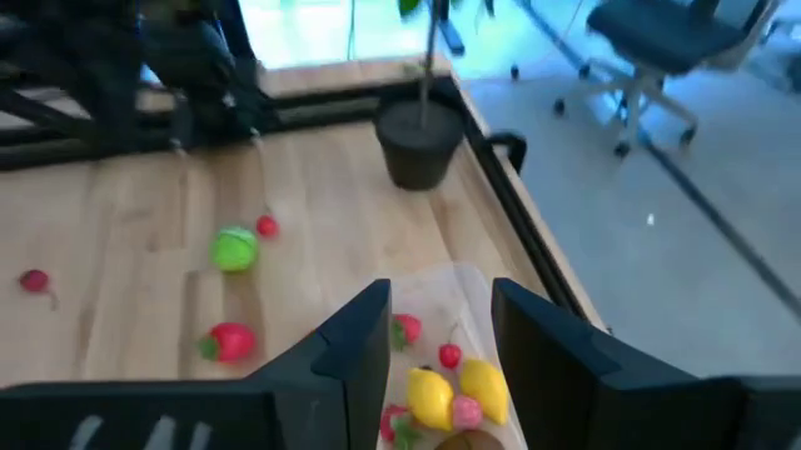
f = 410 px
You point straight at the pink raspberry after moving 42 millimetres right and 218 millimetres down.
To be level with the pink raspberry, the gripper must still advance 172 millimetres.
